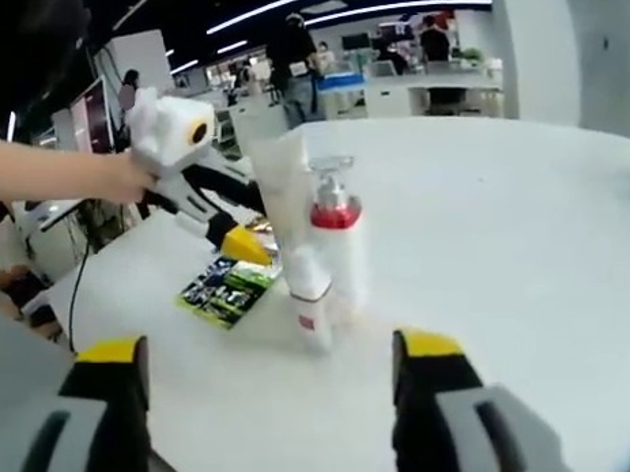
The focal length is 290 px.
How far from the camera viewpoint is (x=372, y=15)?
4078mm

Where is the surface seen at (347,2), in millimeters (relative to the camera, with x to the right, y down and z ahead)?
(829, -4339, 4030)

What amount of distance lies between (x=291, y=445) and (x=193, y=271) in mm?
303

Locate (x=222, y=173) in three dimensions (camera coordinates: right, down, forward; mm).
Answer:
(-96, -65, 283)

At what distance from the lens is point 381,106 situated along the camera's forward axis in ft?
7.074

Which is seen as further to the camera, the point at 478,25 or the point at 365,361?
the point at 478,25

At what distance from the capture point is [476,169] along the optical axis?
52.8 cm

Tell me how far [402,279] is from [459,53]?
17.003 feet

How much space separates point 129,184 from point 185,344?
18.9cm

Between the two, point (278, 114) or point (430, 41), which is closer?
point (278, 114)

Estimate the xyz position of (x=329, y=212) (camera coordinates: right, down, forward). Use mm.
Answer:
(12, -18, 222)

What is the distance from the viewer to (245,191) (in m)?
0.290

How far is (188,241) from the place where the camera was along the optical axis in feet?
1.598

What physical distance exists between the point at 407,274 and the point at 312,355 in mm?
150

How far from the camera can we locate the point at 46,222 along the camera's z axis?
1.324ft

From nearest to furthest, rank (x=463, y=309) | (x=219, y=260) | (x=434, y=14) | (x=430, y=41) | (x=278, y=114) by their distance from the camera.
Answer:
(x=463, y=309) → (x=219, y=260) → (x=278, y=114) → (x=430, y=41) → (x=434, y=14)

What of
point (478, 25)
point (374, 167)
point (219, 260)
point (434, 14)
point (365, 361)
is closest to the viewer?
point (365, 361)

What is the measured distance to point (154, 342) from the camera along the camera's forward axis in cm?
28.8

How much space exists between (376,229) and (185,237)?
34.5cm

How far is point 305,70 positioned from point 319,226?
2.344 metres

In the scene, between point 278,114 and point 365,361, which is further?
point 278,114

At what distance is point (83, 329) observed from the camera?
303mm

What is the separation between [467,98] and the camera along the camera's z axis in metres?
2.486
